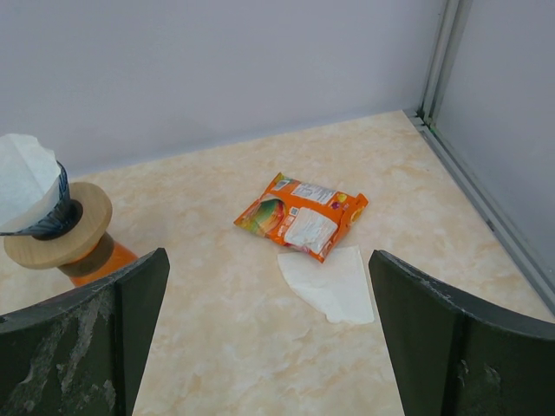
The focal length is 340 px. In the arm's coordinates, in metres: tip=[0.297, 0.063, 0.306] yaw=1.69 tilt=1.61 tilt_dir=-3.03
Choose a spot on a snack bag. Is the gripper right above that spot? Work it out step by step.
Snack bag: pixel (298, 215)
Where the gripper would land: (310, 410)
Offset right in the picture ≈ 0.003 m
Offset up in the picture ≈ 0.242 m
Picture right, in the arm's axes = (cos(yaw), sin(yaw)) = (cos(1.69), sin(1.69)) = (-0.119, 0.993)
Picture up, in the arm's axes = (-sin(yaw), cos(yaw)) = (-0.993, -0.119)
Move = offset right × picture right + offset up × picture up = 0.003 × (-0.119, 0.993) + 0.242 × (-0.993, -0.119) = (-0.241, -0.026) m
New position = tip + move = (0.297, 0.063) + (-0.241, -0.026) = (0.056, 0.037) m
Length of the move = √((-0.241)² + (-0.026)²) = 0.242 m
Lined up (within 0.02 m)? 0.242 ≥ 0.02, so no
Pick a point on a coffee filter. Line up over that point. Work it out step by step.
Coffee filter: pixel (330, 283)
Where the gripper would land: (310, 410)
Offset right in the picture ≈ 0.038 m
Offset up in the picture ≈ 0.146 m
Picture right, in the arm's axes = (cos(yaw), sin(yaw)) = (cos(1.69), sin(1.69)) = (-0.119, 0.993)
Picture up, in the arm's axes = (-sin(yaw), cos(yaw)) = (-0.993, -0.119)
Move = offset right × picture right + offset up × picture up = 0.038 × (-0.119, 0.993) + 0.146 × (-0.993, -0.119) = (-0.149, 0.020) m
New position = tip + move = (0.297, 0.063) + (-0.149, 0.020) = (0.148, 0.083) m
Length of the move = √((-0.149)² + 0.020²) = 0.150 m
Lined up already (within 0.02 m)? 0.150 ≥ 0.02, so no
